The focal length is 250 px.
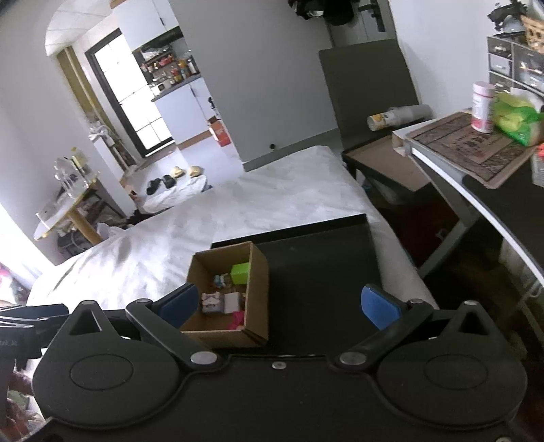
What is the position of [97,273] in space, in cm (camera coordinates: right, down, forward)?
(-72.1, 20.6, 80.6)

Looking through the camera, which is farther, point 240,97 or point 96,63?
point 96,63

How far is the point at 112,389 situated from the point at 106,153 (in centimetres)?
325.1

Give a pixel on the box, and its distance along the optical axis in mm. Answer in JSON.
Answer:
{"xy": [228, 335], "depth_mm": 387}

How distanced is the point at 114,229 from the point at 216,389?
162.7 cm

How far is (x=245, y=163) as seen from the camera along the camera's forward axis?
1.830m

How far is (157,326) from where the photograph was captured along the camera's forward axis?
0.223 feet

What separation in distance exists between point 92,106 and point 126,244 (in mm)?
2705

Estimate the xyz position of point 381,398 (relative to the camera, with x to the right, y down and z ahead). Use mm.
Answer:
(22, 37, 40)

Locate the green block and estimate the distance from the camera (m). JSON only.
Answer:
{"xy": [240, 273], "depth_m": 0.506}

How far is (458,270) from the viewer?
671mm

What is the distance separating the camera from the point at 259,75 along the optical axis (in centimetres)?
144.6

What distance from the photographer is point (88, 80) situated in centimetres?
213.4

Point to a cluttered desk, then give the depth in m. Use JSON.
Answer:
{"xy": [469, 153], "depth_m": 0.302}

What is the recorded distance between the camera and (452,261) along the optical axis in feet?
2.269

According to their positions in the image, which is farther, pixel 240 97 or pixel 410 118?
pixel 240 97

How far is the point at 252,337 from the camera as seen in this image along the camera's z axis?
1.299 feet

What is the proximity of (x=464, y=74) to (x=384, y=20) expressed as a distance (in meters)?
0.473

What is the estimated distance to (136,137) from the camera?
2.837m

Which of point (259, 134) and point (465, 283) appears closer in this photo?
point (465, 283)
